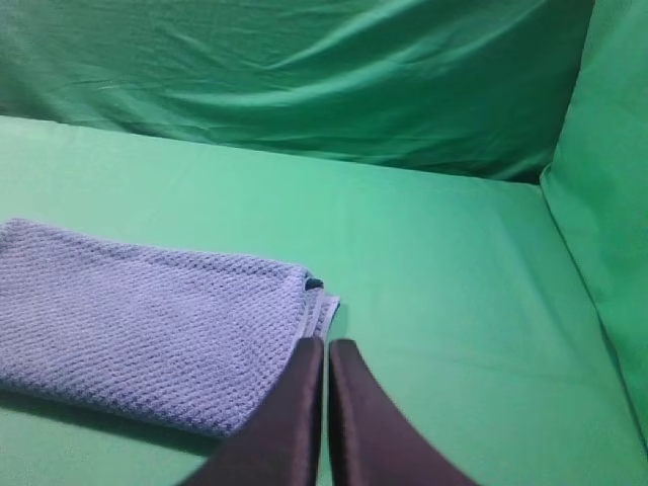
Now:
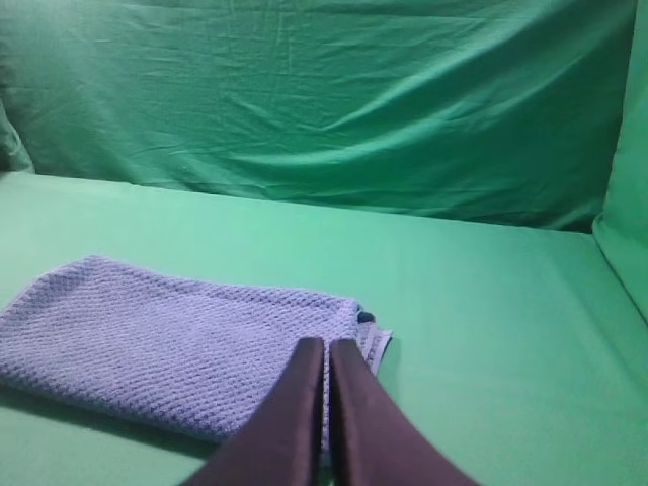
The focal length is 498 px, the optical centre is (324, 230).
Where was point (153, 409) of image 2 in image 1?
[92, 394]
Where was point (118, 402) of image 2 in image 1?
[54, 387]
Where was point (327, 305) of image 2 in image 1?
[274, 273]
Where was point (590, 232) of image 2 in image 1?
[538, 183]
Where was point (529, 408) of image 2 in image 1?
[469, 375]
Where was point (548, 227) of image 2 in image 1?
[497, 177]
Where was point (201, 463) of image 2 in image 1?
[146, 447]
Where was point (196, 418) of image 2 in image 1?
[138, 403]
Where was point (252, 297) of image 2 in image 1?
[195, 263]
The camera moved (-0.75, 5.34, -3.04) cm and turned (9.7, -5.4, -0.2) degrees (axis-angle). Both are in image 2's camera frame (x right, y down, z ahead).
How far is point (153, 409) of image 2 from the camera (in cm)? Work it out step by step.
Same point in image 1: (92, 394)
Lens distortion: small
With the camera's turn undone = (92, 394) rotated by (-9.7, 5.4, 0.2) degrees = (132, 484)
Shift in y = 484 - 409 = 75 px
Pixels from centre = 484 - 230 = 254 px
Depth = (focal length * move down - pixels from centre * move ahead) / shift = (498 * 5.34 - 254 * (-3.04)) / 75 = (2659.32 - (-772.16)) / 75 = 3431.48 / 75 = 45.8 cm
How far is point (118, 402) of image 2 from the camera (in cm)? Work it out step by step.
Same point in image 1: (54, 387)
Lens distortion: small
With the camera's turn undone = (54, 387) rotated by (-9.7, 5.4, 0.2) degrees = (95, 475)
Shift in y = 475 - 402 = 73 px
Pixels from centre = 475 - 230 = 245 px
Depth = (focal length * move down - pixels from centre * move ahead) / shift = (498 * 5.34 - 245 * (-3.04)) / 73 = (2659.32 - (-744.8)) / 73 = 3404.12 / 73 = 46.6 cm
